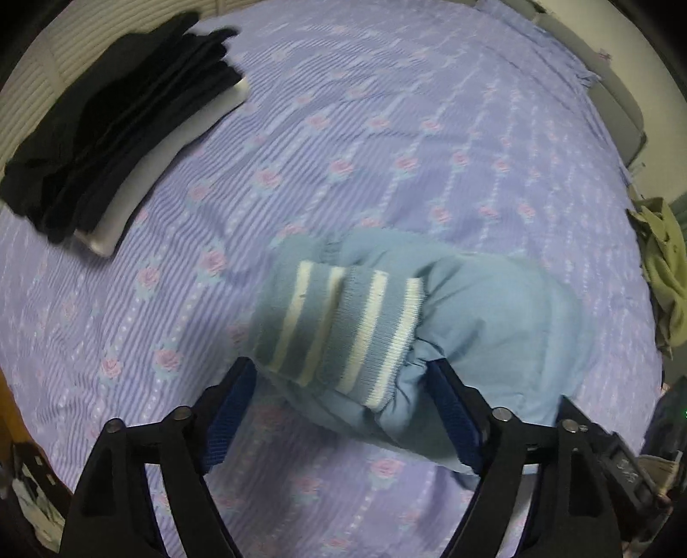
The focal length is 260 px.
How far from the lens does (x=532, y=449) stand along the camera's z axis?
5.4 cm

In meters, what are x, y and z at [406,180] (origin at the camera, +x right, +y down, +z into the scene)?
(0.055, -0.097, 0.210)

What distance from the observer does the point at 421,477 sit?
0.487 ft

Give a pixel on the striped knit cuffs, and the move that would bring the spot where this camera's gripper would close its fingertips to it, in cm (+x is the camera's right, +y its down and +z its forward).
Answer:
(343,326), offset (0.0, -2.1, -2.1)

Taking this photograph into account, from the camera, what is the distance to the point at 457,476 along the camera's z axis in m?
0.150

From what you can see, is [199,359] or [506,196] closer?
[199,359]

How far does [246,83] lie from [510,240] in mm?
328

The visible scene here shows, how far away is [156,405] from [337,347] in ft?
0.474

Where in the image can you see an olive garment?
(666, 274)

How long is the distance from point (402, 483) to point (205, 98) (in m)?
0.372

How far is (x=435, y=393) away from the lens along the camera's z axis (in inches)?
3.77

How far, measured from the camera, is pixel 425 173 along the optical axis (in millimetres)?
216

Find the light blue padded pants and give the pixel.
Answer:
(493,326)

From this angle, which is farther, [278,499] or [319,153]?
[319,153]

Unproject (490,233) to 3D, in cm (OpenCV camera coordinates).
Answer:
(13.4, -5.4, 20.9)

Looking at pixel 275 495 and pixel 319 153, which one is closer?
pixel 275 495

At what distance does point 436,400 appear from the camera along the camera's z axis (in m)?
0.094

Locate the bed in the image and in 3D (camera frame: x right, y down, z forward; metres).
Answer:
[386, 128], at (0.043, -0.164, 0.226)

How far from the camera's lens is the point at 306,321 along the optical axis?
0.391ft

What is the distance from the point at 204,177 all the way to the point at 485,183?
0.883ft

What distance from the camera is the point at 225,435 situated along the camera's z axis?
0.238 ft
